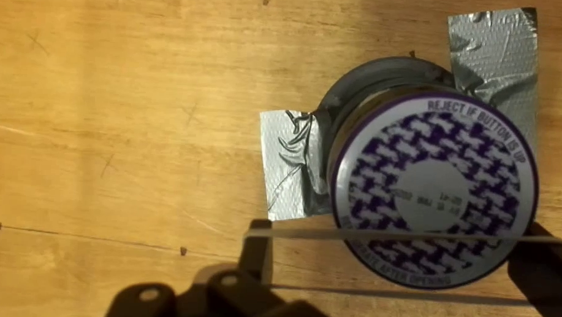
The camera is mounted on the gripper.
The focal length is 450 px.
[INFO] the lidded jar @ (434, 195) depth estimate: 0.144 metres.
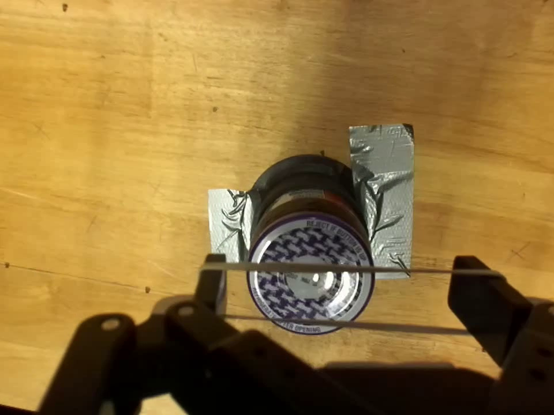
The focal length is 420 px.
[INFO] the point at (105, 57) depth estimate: 0.338 metres.
